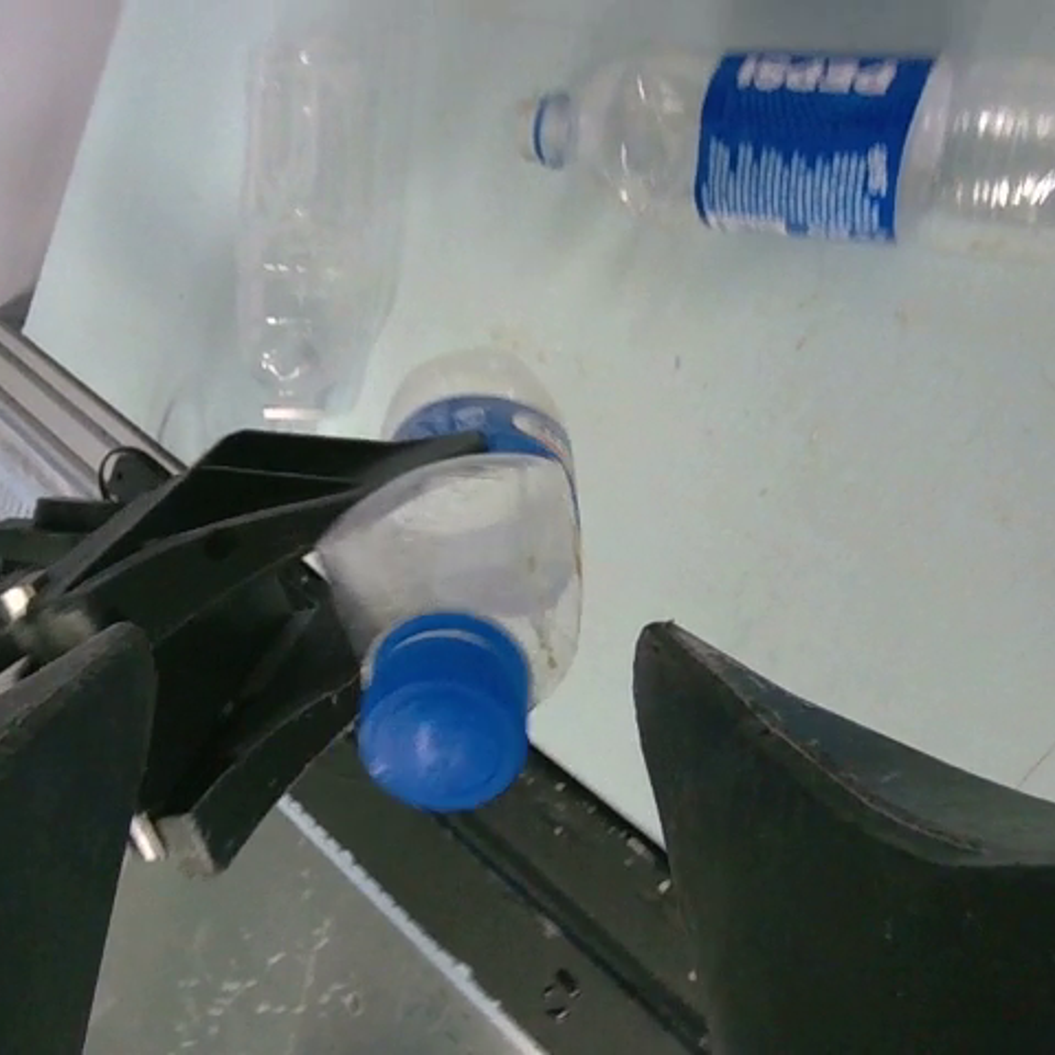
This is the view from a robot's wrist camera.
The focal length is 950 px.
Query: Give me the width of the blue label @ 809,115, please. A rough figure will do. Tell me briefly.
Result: Roughly 0.07m.
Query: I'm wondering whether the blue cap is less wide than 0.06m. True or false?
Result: True
